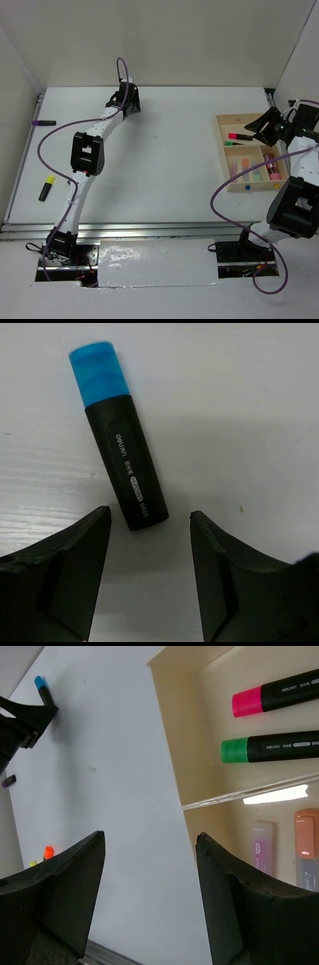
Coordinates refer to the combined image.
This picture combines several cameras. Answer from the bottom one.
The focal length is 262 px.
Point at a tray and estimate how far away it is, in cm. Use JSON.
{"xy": [172, 716], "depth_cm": 29.1}
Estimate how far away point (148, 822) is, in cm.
42.3
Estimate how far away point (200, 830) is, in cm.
28.6
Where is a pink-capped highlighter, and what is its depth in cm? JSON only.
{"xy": [290, 692], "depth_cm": 23.8}
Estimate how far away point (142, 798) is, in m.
0.426
